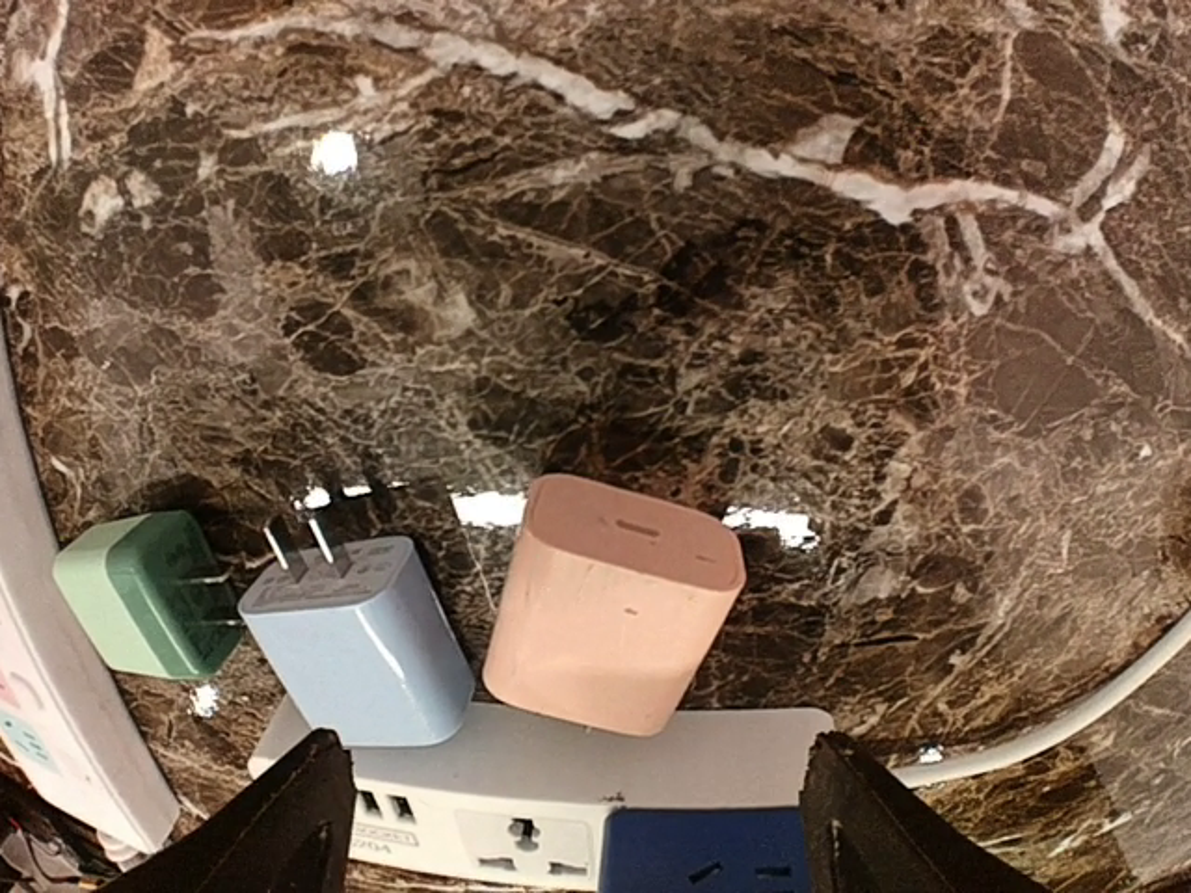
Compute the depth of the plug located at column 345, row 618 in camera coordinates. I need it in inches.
Approximately 4.7 in.
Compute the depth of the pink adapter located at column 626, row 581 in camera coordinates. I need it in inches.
Approximately 4.2 in.
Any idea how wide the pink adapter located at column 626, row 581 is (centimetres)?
Somewhere near 3.9 cm.
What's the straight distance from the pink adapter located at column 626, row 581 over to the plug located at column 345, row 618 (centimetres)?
Looks like 5.7 cm.
